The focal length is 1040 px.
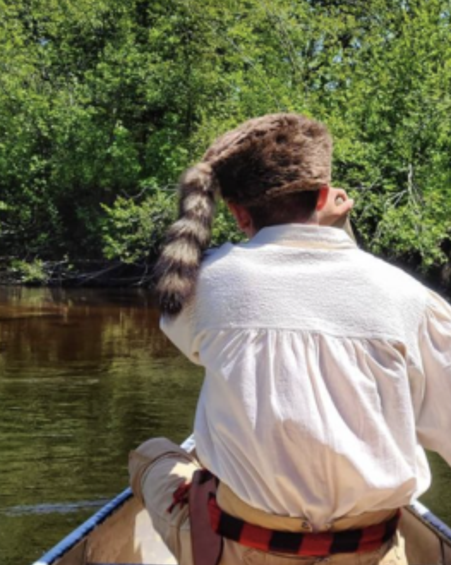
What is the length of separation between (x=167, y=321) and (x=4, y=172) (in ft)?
81.2

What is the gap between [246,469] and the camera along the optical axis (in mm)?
2610

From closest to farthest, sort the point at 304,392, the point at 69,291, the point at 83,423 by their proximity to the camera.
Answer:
the point at 304,392 → the point at 83,423 → the point at 69,291

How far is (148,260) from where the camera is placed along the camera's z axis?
2503 centimetres

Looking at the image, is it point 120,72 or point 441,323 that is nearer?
point 441,323

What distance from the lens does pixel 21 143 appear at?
26.6 m

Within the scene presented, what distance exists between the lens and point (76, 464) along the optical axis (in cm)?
763

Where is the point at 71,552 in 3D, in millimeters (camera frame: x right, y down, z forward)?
(-528, 915, 3477)

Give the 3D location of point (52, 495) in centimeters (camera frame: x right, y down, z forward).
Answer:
(-115, 141, 681)

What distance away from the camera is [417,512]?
13.2 feet

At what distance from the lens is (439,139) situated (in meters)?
19.7

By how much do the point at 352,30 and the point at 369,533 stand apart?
66.5 ft

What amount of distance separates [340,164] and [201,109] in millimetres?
5792

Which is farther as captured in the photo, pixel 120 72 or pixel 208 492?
pixel 120 72

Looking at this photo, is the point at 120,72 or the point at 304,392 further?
the point at 120,72

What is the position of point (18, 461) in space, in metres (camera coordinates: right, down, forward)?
(-1.56, 1.33, 7.73)

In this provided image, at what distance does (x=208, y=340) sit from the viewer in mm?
2713

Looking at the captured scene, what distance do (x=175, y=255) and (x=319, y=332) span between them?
0.48 metres

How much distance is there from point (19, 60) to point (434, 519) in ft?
80.1

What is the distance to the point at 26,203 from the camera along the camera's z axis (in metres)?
27.2

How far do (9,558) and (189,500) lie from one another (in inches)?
114

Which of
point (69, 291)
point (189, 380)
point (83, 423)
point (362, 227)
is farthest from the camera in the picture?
point (69, 291)

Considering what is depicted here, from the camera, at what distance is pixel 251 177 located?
9.05ft
